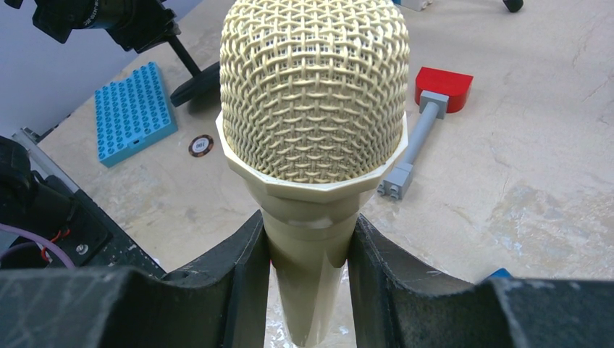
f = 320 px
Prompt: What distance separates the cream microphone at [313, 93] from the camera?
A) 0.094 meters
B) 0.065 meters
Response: B

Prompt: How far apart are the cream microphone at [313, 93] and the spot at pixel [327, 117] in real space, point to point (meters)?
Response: 0.006 meters

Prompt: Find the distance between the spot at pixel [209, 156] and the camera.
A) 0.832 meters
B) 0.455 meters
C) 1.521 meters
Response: B

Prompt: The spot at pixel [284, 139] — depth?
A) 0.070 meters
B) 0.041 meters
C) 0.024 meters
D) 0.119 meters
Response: A

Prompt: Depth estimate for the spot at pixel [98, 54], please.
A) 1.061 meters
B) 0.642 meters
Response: B

